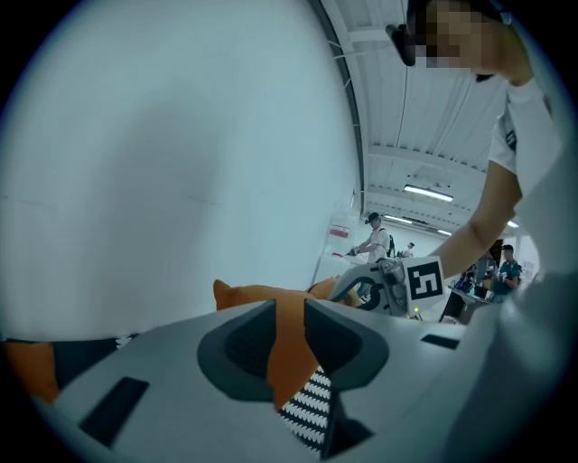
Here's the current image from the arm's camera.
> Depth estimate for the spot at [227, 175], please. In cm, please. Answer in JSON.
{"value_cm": 36.2}
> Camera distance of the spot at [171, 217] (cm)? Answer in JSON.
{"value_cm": 26.0}
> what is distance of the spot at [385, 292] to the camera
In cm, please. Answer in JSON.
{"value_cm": 19.3}
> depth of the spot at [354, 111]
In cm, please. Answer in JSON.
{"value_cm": 136.4}
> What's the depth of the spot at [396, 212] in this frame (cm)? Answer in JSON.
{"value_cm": 464.2}
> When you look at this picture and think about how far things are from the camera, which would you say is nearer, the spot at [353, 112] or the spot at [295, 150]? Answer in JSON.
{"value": "spot at [295, 150]"}
